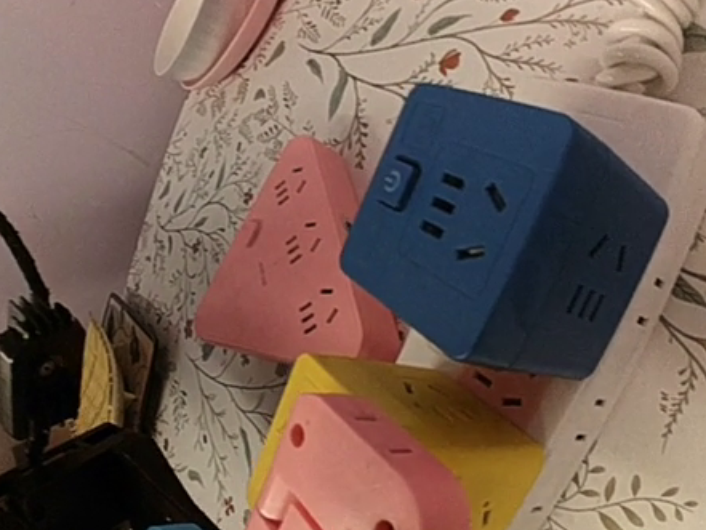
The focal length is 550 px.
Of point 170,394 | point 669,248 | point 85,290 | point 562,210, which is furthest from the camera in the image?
point 85,290

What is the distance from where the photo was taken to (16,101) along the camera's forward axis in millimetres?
556

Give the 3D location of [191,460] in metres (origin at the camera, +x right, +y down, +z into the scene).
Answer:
(-0.127, 0.151, 0.395)

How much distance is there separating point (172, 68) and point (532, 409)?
0.440 metres

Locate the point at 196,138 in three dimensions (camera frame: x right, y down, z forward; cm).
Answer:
(-16.3, -13.4, 54.7)

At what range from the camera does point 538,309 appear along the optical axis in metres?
0.117

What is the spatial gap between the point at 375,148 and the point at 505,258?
0.677 ft

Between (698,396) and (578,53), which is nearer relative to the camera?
(698,396)

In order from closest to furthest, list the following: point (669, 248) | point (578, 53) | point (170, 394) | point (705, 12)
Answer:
point (669, 248) → point (705, 12) → point (578, 53) → point (170, 394)

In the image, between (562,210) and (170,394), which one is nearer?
(562,210)

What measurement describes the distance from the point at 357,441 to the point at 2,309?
67.3 cm

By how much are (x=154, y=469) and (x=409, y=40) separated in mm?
267

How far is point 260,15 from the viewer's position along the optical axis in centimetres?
45.7

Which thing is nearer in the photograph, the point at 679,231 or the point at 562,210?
the point at 562,210

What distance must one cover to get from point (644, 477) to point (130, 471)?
20.6 cm

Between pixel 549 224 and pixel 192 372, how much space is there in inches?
14.65

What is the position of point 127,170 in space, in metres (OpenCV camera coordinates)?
(-0.292, -0.126, 0.663)

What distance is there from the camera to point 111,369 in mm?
463

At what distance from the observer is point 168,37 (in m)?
0.504

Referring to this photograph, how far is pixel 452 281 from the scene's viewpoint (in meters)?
0.120

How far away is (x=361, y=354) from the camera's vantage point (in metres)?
0.230

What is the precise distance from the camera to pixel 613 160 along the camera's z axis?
0.113m

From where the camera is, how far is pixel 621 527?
15.2 centimetres
